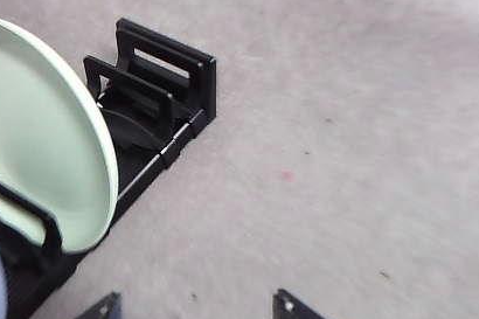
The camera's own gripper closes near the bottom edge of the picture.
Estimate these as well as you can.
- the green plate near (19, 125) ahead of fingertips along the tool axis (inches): 12.7
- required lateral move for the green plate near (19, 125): left
